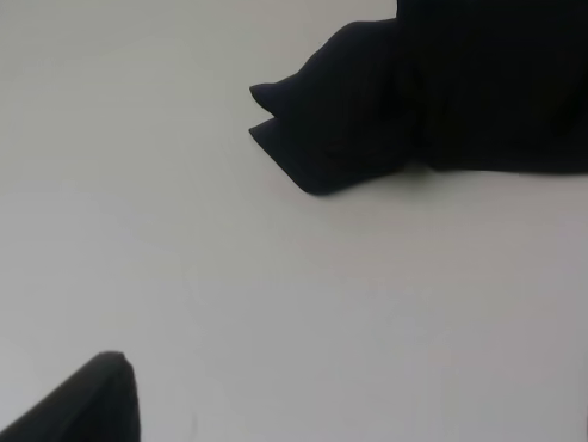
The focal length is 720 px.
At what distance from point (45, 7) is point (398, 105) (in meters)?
0.311

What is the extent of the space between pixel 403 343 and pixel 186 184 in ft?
0.598

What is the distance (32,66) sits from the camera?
1.835 feet

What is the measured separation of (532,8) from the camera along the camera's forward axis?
20.28 inches

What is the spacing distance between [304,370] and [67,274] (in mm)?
160

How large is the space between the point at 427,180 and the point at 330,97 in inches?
3.48

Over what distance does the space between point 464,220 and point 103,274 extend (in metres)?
0.232

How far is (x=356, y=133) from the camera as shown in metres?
0.462

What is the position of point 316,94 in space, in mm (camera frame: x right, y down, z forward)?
(15, -82, 470)

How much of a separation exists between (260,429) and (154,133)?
0.229m

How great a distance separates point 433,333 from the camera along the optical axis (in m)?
0.426

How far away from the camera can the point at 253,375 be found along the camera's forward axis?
416mm

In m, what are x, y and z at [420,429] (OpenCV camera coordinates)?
(0.068, 0.112, 0.392)

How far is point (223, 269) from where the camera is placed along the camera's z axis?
457mm

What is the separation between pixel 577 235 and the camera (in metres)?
0.456

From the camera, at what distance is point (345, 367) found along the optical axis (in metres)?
0.416

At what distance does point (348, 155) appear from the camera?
462mm

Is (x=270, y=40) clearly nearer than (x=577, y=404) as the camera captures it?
No

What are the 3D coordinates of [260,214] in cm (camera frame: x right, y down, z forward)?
(-2.2, -0.4, 48.0)
